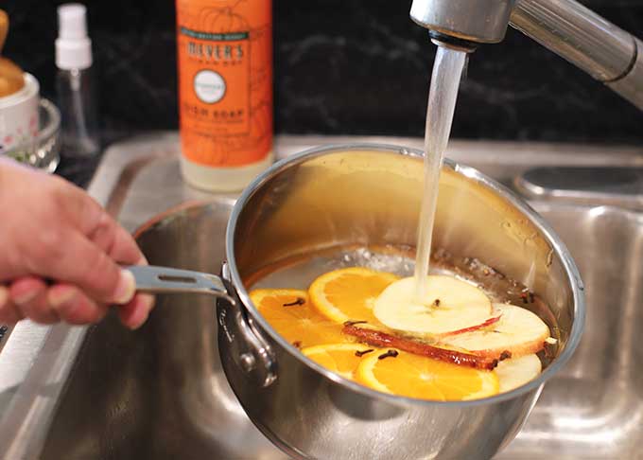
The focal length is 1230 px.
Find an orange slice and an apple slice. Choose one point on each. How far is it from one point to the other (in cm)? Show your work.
Orange slice: pixel (425, 378), depth ≈ 61.8 cm
Apple slice: pixel (434, 308), depth ≈ 67.8 cm
Gap in the image plane ≈ 3.3 cm
Depth gap = 67.8 - 61.8 = 6.0 cm
Total distance = sqrt(gap in the image plane^2 + depth gap^2) = sqrt(3.3^2 + 6.0^2) = 6.8 cm
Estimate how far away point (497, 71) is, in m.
0.850
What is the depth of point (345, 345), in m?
0.650
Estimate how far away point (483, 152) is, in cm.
86.6
